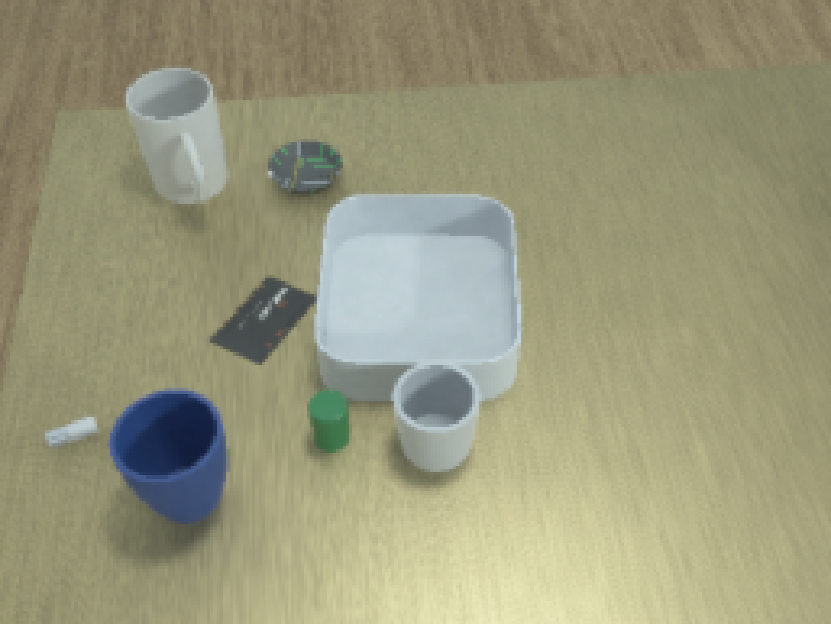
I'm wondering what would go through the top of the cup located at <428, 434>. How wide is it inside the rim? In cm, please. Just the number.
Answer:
5.6
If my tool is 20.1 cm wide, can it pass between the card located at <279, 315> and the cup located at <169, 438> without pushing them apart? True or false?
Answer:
false
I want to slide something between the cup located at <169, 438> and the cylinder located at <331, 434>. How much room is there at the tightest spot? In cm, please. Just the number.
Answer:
6.4
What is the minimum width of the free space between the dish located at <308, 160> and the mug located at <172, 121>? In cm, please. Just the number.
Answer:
4.0
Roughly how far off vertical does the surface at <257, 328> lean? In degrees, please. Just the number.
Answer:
90
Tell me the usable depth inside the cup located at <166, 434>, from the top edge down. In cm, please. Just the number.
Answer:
7.7
